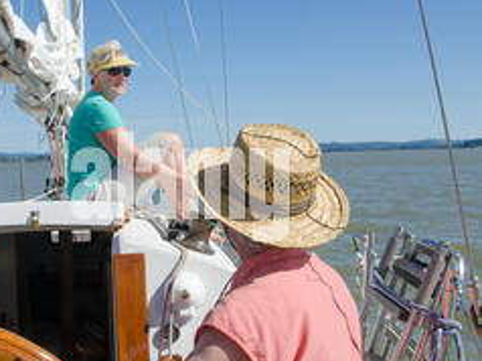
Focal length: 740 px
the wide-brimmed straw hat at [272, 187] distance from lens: 1.65 metres
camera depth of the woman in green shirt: 3.40 metres
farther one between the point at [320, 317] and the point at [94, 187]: The point at [94, 187]
